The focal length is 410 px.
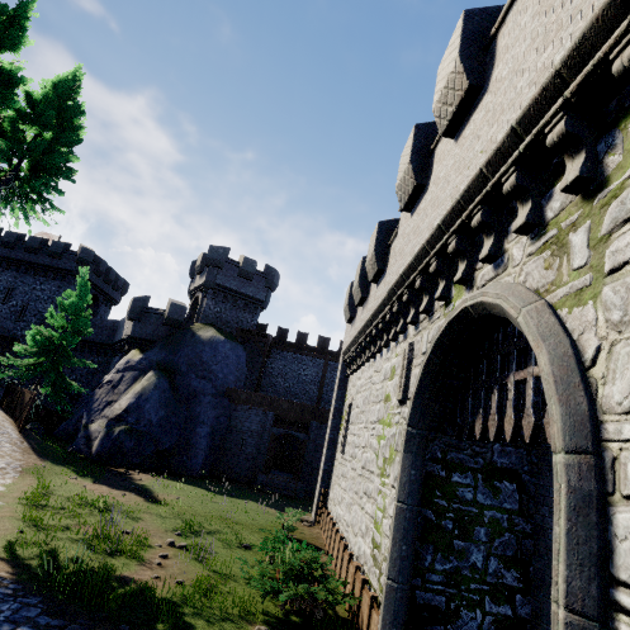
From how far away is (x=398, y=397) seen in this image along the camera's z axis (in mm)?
9988

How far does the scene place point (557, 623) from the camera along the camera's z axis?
11.1ft

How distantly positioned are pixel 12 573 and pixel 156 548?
4.07 m

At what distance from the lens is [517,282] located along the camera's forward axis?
5.65 meters

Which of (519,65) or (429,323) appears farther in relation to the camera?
(429,323)

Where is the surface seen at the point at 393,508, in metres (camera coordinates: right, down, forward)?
(1.55, 3.86, 8.23)

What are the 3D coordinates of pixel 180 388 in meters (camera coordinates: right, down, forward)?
(-9.24, 5.01, 27.47)

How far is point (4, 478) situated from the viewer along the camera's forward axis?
15101mm

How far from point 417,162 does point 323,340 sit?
28.7 metres

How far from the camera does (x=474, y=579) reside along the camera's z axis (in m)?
7.95

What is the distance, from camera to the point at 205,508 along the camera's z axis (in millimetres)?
17239

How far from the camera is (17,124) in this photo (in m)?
19.6

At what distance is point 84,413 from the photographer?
86.0ft

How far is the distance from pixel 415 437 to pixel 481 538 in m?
2.26

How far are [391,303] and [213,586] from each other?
27.9ft

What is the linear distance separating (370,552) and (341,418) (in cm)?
1055

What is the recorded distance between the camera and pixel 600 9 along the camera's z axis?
3980 millimetres

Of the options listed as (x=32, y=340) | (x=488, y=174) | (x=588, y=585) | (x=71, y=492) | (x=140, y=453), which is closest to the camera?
(x=588, y=585)

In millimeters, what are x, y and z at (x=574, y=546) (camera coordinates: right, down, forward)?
(2108, 1886, 3429)

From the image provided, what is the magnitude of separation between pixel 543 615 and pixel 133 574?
8.70 meters

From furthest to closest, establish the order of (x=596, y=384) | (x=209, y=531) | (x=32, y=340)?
(x=32, y=340) → (x=209, y=531) → (x=596, y=384)

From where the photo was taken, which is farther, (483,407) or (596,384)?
(483,407)
